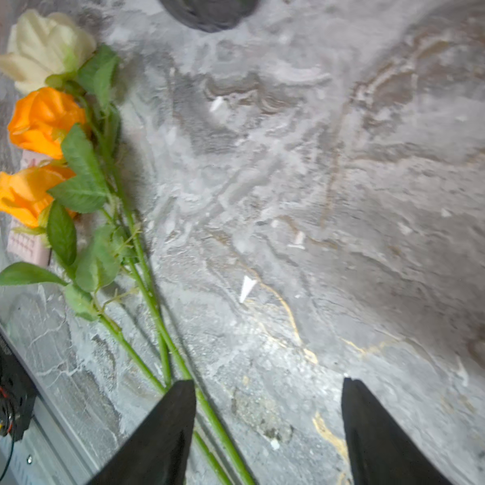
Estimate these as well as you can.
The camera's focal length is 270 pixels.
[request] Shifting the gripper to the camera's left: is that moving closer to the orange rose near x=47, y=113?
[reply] yes
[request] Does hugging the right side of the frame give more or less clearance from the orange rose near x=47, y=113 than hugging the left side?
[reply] more
